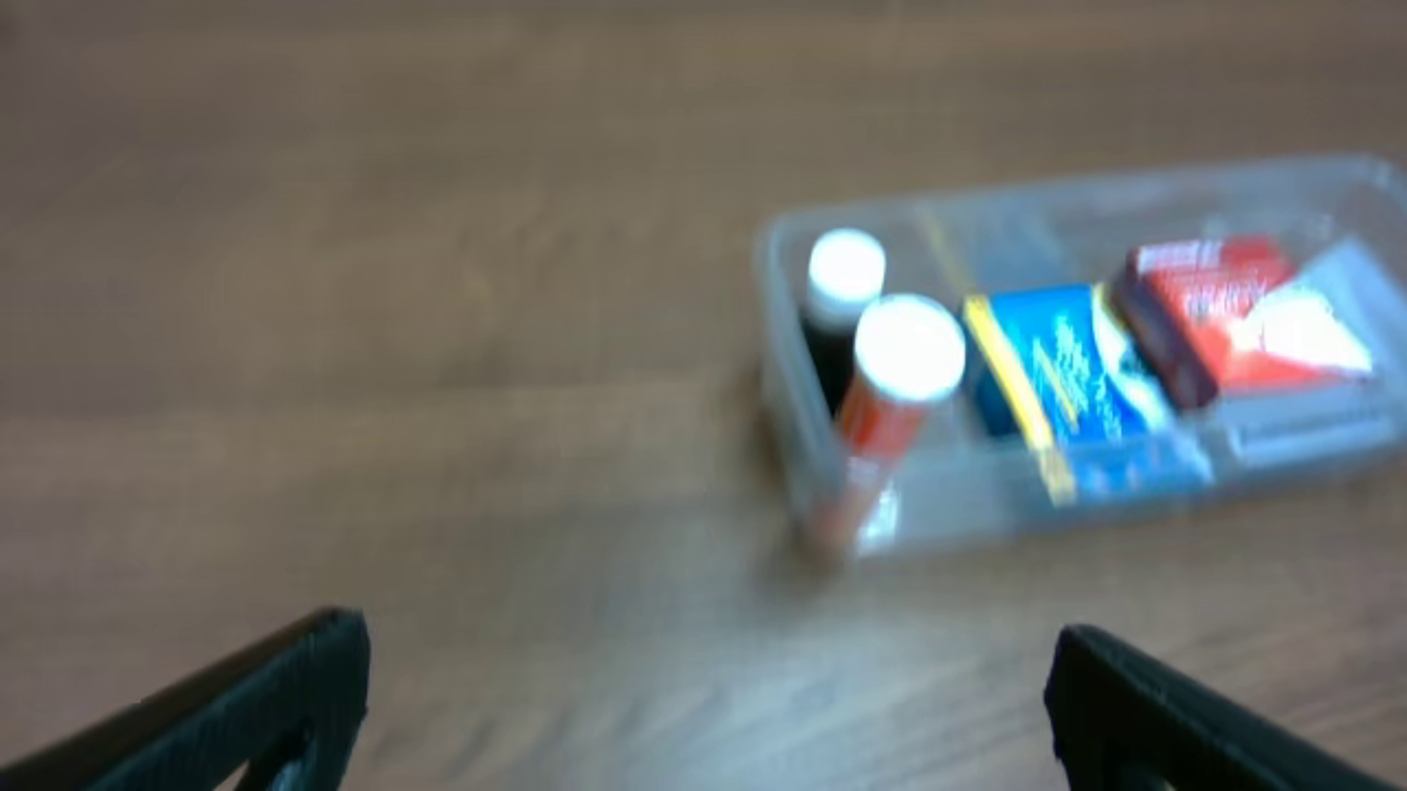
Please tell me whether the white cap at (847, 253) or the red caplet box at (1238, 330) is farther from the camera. red caplet box
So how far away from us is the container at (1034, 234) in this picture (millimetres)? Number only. 346
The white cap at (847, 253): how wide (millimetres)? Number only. 28
